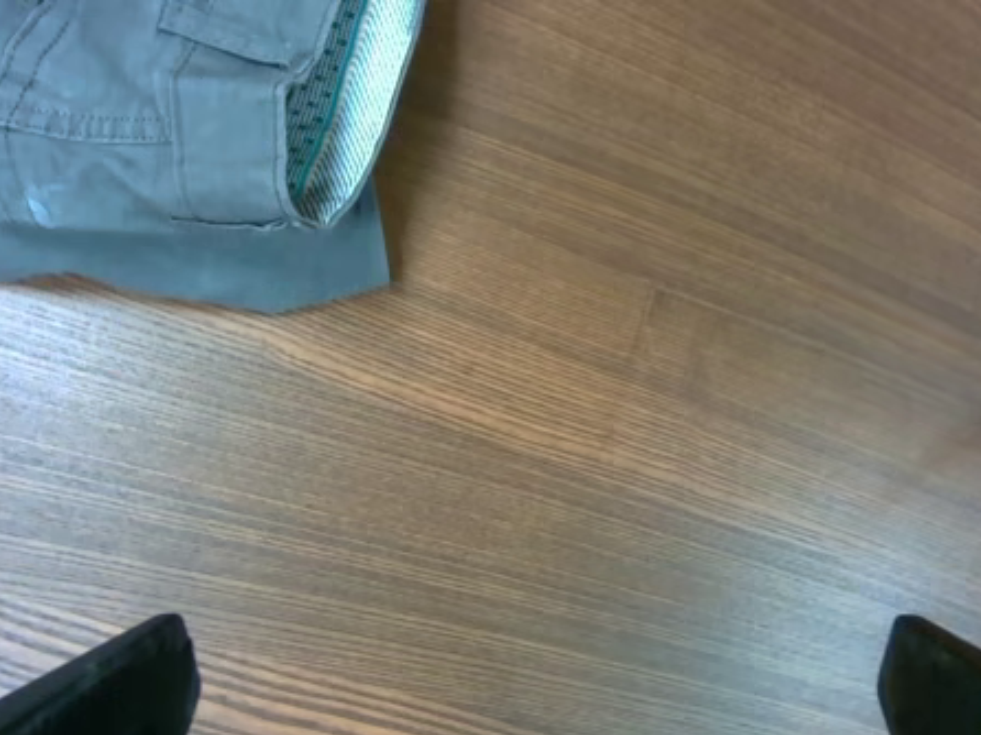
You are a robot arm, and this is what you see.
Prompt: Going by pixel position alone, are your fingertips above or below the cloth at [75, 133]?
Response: In the image, the fingertips are below the cloth at [75, 133].

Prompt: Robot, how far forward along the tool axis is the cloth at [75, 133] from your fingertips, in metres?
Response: Counting only the direction the gripper points, the cloth at [75, 133] is ahead of the jaw tips by 0.175 metres.

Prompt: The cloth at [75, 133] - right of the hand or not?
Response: No.

